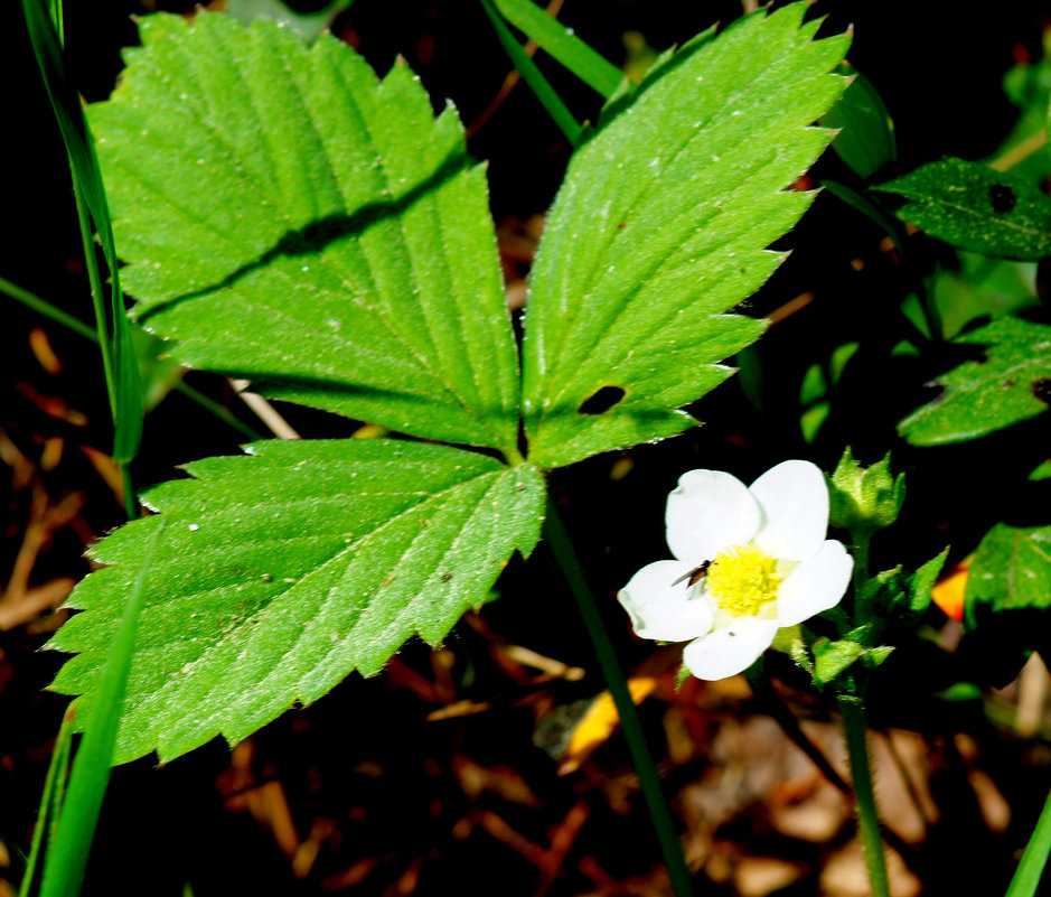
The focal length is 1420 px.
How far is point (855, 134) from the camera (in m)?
0.140
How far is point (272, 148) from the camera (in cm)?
14.3
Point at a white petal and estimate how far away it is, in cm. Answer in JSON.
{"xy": [666, 604], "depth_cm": 12.4}
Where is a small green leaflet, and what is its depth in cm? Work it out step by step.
Position in the image: (293, 580)
Opposite edges: (55, 681), (538, 473)
Apparent size = √((538 - 55)² + (681 - 473)²) = 526 px
Actual size ≈ 4.7 cm
Distance from the camera = focal length × actual size / apparent size = 1420 × 4.7 / 526 = 12.7 cm
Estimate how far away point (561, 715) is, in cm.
16.5
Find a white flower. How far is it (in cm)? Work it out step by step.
Position in the image: (740, 567)
Opposite edges: (657, 638), (825, 486)
Apparent size = √((825 - 657)² + (638 - 486)²) = 227 px
Actual size ≈ 1.9 cm
Distance from the camera = focal length × actual size / apparent size = 1420 × 1.9 / 227 = 11.9 cm
